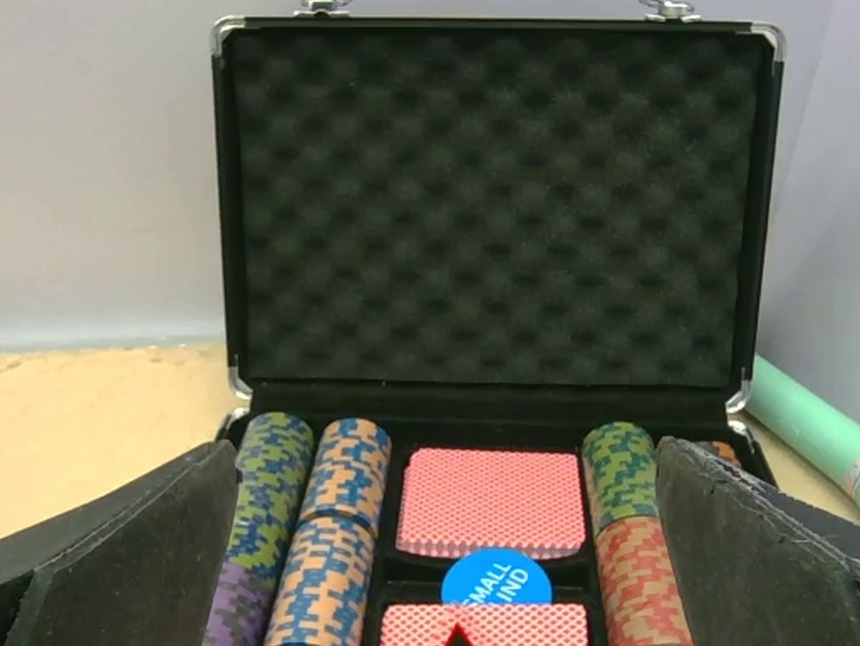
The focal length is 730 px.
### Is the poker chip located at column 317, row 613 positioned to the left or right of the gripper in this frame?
left

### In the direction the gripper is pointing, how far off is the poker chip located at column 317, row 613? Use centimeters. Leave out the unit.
4.9

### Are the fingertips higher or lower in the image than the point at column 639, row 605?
higher

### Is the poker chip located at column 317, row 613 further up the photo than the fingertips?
no

